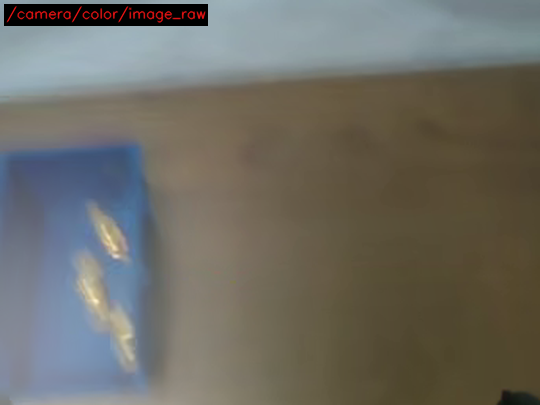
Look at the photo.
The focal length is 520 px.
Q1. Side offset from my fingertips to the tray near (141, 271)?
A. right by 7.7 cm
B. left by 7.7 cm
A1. B

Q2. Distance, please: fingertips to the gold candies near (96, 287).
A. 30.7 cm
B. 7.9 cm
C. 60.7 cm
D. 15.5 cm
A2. A

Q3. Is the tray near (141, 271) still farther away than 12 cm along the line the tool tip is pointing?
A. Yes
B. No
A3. A

